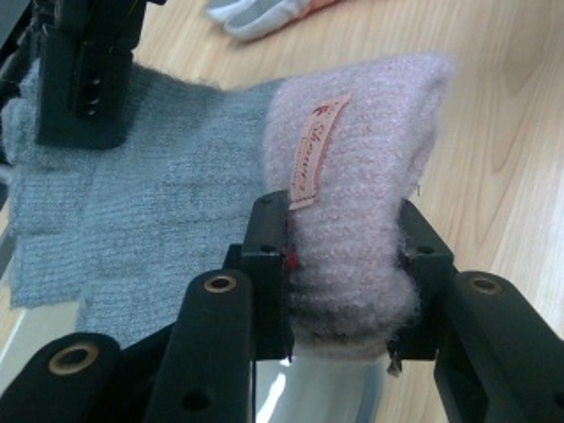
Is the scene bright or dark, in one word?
Bright

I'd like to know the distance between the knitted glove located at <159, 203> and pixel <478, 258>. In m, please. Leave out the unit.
0.188

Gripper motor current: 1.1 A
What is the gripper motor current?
1.1 A

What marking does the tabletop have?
It has a light wood-grain pattern.

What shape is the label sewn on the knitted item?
A narrow rectangular strip

